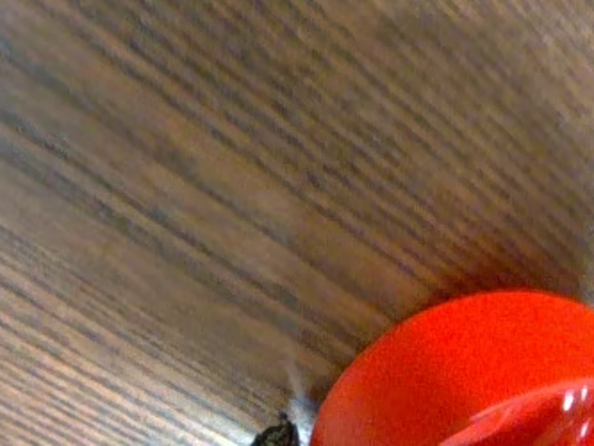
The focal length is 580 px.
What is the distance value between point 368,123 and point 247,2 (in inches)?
0.92

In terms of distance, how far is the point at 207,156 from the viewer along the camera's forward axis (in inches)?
3.36

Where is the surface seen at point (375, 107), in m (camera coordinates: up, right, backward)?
(0.017, 0.012, -0.085)

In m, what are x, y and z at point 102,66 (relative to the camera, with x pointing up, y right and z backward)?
(0.021, -0.025, -0.081)

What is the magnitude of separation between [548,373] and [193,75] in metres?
0.062

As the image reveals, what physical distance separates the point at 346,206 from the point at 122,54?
0.037 m

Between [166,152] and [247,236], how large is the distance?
0.055ft

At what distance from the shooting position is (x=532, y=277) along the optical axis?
96 millimetres

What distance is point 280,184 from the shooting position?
0.087 meters

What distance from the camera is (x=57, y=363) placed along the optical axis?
0.093 metres

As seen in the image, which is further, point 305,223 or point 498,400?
point 305,223

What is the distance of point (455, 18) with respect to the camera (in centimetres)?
8.3

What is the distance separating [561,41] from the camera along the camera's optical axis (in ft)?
0.277

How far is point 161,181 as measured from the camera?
0.282ft

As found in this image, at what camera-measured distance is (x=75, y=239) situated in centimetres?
8.7

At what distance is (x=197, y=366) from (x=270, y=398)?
0.014 metres

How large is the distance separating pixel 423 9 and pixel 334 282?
0.043 meters

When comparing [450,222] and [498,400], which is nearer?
[498,400]

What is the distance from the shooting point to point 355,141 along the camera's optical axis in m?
0.086

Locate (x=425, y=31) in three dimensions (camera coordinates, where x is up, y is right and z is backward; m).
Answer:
(0.027, 0.019, -0.083)

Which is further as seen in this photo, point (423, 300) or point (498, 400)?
point (423, 300)
